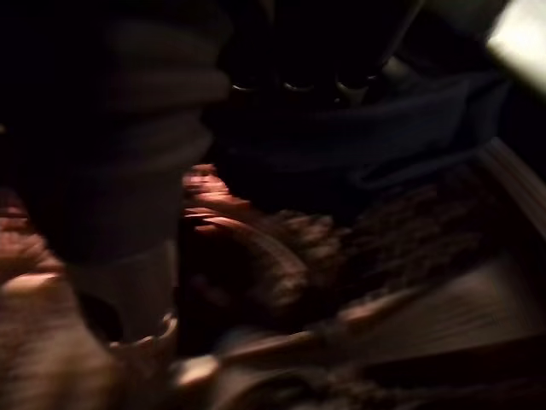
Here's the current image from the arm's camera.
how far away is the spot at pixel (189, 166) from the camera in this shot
Its depth is about 6.8 centimeters.
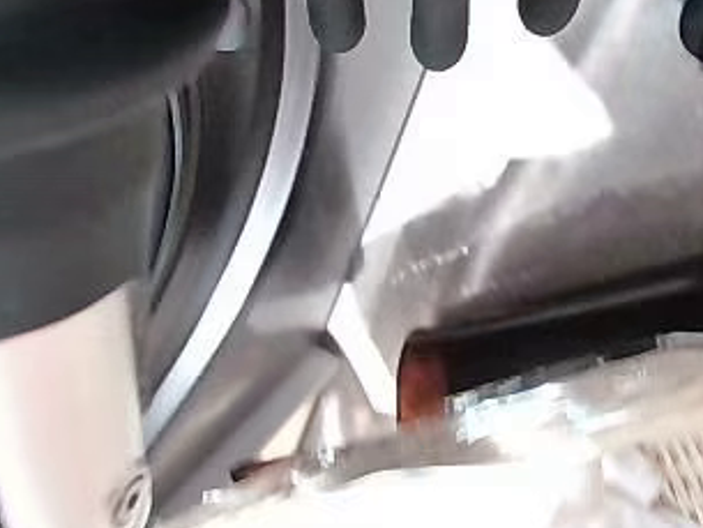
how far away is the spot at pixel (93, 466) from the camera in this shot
Its depth is about 9.3 centimeters.
